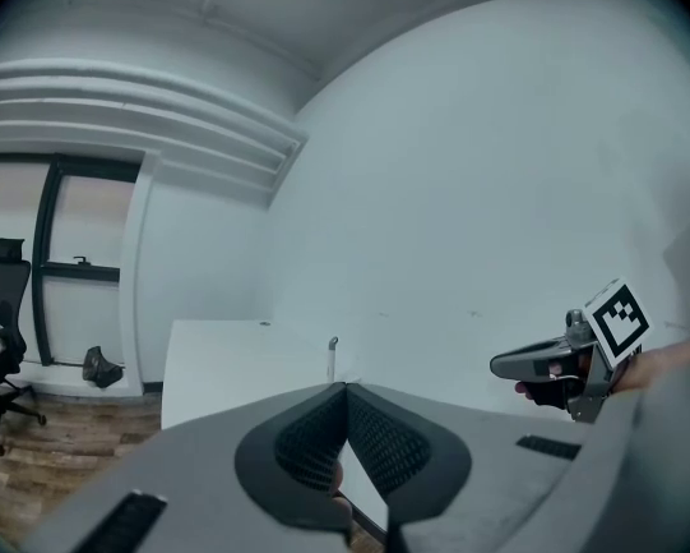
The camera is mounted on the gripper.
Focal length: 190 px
In terms of depth, which comes first from the camera: the spot at (264, 382) or the spot located at (231, 359)?
=> That's the spot at (264, 382).
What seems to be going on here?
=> Someone seems to be operating hand-held grippers at a white table, perhaps to record a demonstration.
What depth does the camera see the spot at (269, 365) at?
=> The depth is 25.1 inches.
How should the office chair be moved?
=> Roll it by its backrest
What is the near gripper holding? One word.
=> Nothing
Is it the case that the spot at (509, 371) lies farther from the camera than the spot at (225, 273)?
=> Nope
From the camera, how far is the spot located at (332, 356)?
=> 22.3 inches.
